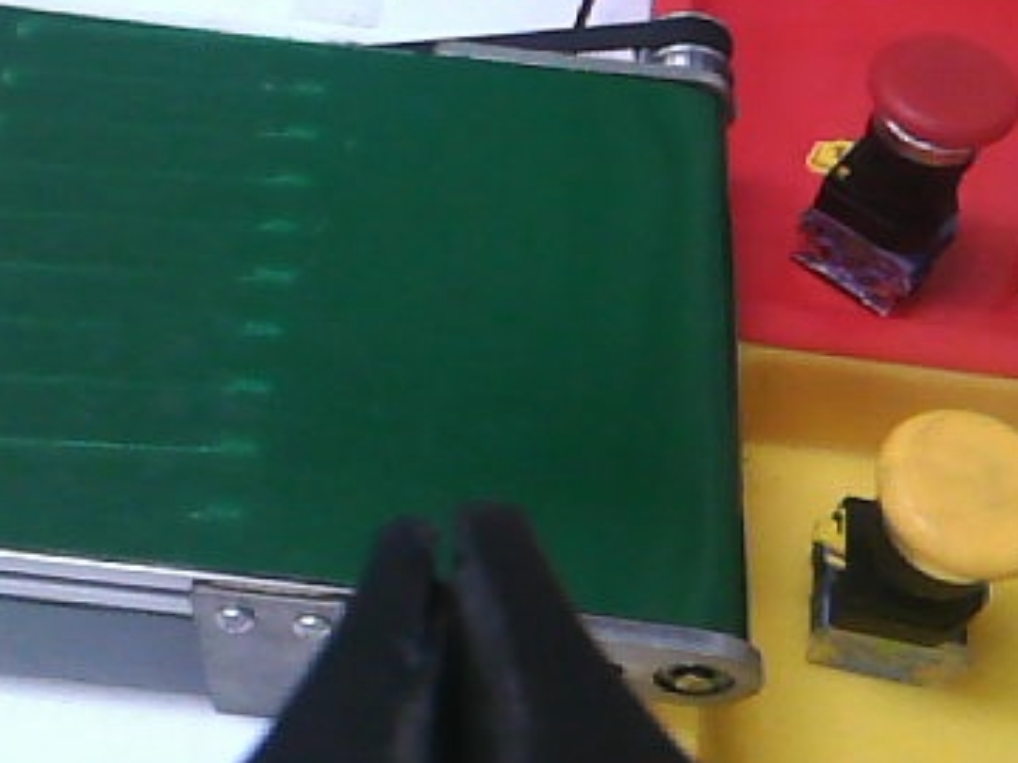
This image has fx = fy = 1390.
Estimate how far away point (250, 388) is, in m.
0.301
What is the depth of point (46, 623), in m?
0.307
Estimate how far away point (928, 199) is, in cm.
37.2
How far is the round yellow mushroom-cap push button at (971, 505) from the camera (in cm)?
28.6
